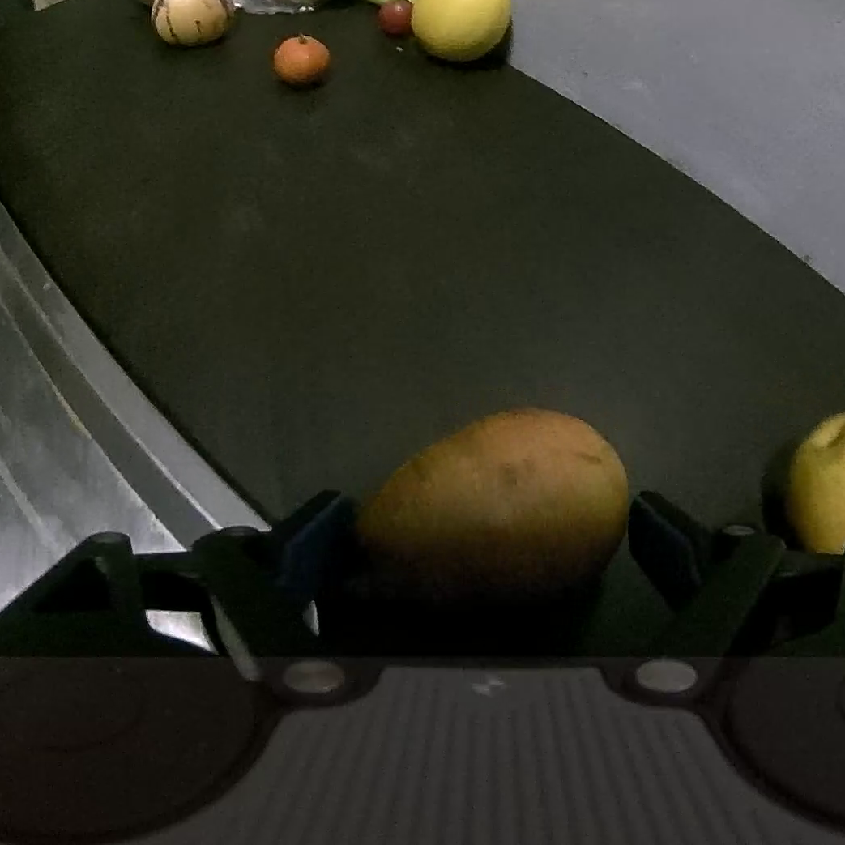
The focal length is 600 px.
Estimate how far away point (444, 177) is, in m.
0.265
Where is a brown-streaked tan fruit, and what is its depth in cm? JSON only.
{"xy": [514, 505], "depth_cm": 12.6}
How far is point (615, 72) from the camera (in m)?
0.309
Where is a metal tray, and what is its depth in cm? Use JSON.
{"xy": [64, 466], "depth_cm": 15.1}
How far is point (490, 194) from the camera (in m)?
0.265
